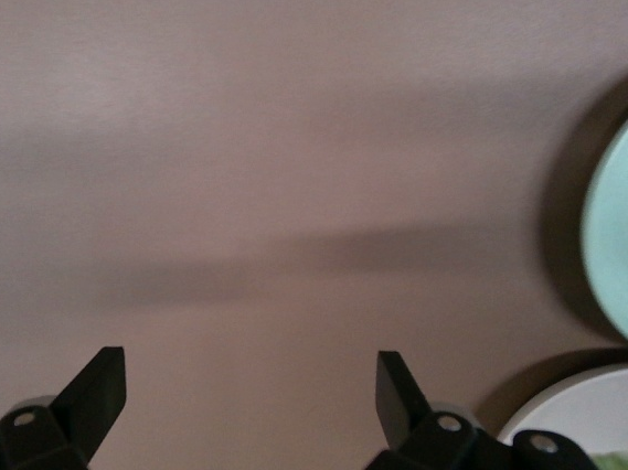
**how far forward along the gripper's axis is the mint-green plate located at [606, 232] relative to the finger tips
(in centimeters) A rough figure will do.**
approx. 9 centimeters

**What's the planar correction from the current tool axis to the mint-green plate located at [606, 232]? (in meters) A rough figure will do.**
0.20 meters to the right and 0.04 meters up

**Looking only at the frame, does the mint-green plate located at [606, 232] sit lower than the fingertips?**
no

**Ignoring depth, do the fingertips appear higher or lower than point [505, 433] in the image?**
higher

